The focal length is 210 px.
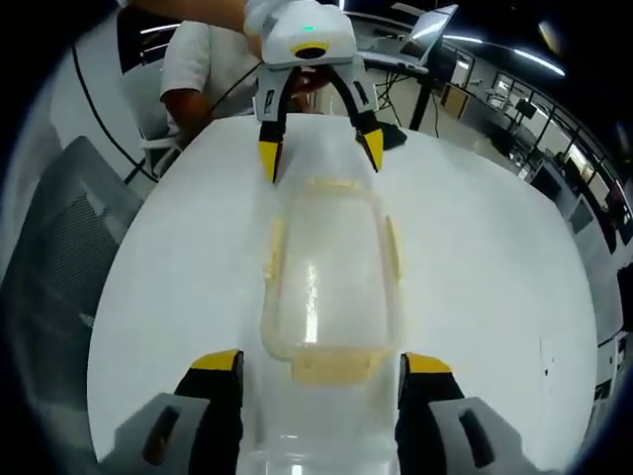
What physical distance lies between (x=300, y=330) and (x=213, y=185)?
0.676 ft

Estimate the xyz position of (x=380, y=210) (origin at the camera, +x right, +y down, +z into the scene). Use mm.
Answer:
(71, -47, 225)

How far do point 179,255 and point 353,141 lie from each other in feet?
1.005

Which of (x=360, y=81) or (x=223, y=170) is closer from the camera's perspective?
(x=360, y=81)

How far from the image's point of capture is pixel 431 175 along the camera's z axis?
0.914 feet

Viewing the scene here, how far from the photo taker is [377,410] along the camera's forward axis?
0.121 metres

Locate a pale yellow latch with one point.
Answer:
(335, 367)

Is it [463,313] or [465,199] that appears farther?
[465,199]

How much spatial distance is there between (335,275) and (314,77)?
21.6 cm

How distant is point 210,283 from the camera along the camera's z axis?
0.167 m

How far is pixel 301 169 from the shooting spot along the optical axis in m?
0.256

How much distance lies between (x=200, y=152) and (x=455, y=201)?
410 millimetres

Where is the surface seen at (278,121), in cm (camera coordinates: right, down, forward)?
(-3.9, -13.3, 17.9)

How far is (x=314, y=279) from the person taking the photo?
176mm

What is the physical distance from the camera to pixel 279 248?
0.622ft

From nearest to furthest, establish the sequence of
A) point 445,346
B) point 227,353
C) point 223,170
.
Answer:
point 227,353 → point 445,346 → point 223,170

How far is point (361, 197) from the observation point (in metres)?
0.234

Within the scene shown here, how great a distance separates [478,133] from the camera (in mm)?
2751
